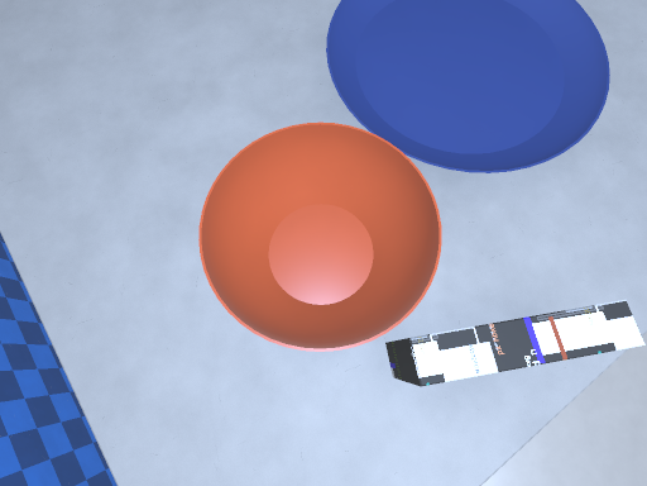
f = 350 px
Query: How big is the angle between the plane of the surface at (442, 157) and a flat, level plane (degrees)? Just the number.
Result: 31
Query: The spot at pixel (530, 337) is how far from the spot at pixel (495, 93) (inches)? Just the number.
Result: 10.2
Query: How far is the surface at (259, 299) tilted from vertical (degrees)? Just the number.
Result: 34
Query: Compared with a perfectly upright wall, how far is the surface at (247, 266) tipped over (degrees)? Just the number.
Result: 36
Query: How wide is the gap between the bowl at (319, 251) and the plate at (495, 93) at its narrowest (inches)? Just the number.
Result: 1.5
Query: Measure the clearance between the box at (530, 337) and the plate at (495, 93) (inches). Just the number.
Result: 4.8
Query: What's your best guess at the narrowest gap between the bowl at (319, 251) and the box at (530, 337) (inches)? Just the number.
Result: 0.3
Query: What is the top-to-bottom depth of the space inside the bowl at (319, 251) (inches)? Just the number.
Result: 2.6
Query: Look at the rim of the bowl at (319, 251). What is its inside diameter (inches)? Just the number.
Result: 6.4
